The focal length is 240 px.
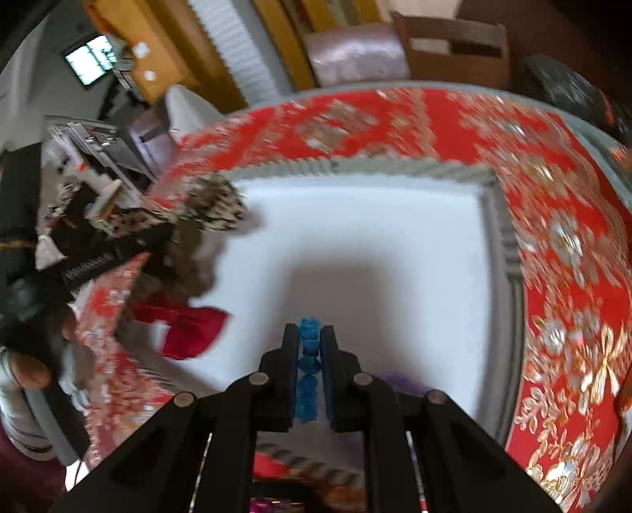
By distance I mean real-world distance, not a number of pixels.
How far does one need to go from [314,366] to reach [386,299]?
74 millimetres

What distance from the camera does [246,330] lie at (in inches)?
7.21

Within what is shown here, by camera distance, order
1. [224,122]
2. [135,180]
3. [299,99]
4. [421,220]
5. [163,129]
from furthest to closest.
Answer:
[135,180] → [163,129] → [224,122] → [299,99] → [421,220]

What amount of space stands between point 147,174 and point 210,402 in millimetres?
2527

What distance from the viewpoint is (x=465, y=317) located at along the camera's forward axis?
133mm

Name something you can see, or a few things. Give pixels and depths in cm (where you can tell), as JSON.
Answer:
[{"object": "knobbly blue bead strand", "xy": [309, 355]}, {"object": "crinkly red bow", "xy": [189, 327], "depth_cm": 18.5}]

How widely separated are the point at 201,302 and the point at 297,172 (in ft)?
0.522

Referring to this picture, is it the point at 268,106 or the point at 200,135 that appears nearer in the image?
the point at 268,106

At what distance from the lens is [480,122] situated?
225 millimetres

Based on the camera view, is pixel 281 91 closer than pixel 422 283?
No

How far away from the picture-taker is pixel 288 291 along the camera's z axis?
18.8cm

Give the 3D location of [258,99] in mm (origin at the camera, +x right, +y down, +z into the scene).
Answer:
(-224, -815, 928)

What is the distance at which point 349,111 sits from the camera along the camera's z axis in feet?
1.063

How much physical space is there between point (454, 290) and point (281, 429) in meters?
0.141

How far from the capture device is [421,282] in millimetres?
156

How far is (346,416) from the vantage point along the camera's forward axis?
64 millimetres

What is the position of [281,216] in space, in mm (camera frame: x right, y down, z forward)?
(-23, -53, 234)

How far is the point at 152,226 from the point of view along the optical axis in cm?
16.5
